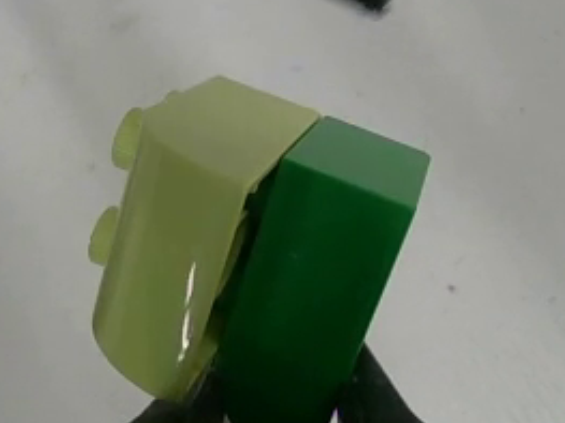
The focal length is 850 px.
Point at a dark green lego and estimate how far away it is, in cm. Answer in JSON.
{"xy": [336, 207], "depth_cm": 11.3}
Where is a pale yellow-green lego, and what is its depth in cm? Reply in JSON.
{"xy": [196, 153], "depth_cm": 10.8}
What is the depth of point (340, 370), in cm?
12.3
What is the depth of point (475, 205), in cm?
33.0
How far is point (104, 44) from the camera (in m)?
0.376
